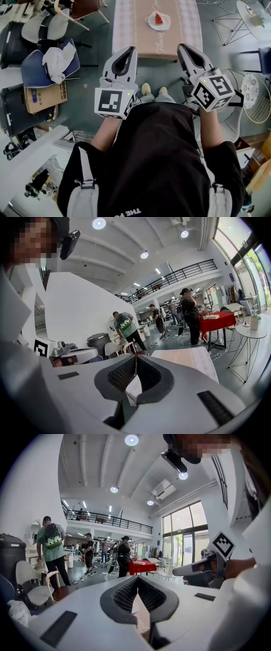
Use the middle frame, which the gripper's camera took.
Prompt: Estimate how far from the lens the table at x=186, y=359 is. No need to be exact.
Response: 45 cm

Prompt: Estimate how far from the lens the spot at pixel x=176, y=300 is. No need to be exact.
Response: 378 cm

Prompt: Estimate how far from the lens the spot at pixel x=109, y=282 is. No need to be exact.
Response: 604 cm

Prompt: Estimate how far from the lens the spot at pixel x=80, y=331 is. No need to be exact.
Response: 154 cm

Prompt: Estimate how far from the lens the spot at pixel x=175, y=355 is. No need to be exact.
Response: 57 cm

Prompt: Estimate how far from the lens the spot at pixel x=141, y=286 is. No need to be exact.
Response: 778 cm

